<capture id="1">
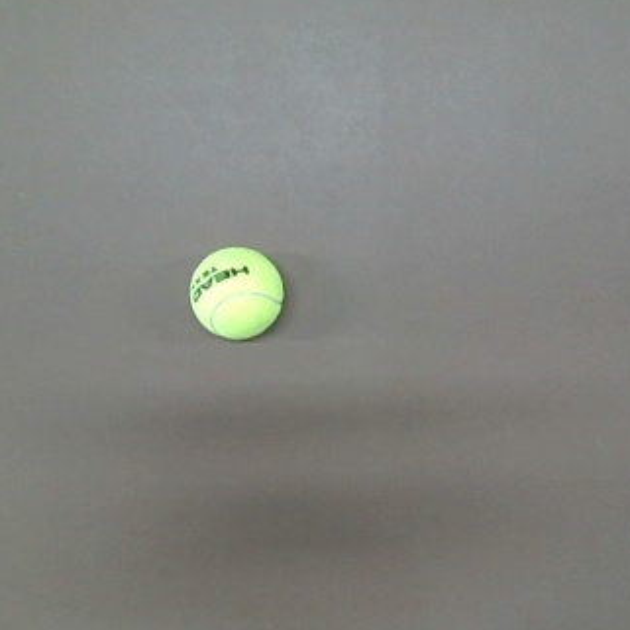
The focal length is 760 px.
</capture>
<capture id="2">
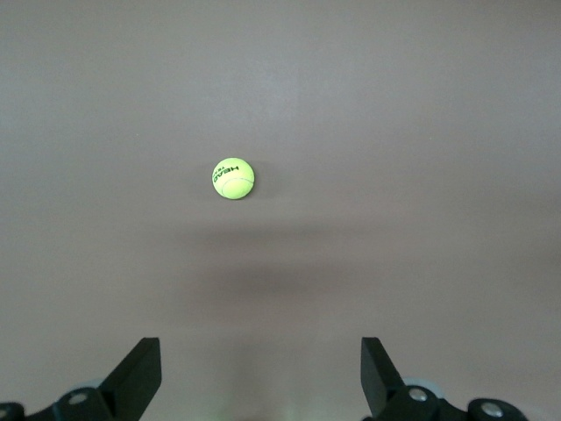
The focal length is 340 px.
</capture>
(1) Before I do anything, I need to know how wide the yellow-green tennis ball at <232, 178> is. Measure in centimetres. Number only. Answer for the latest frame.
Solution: 6.6
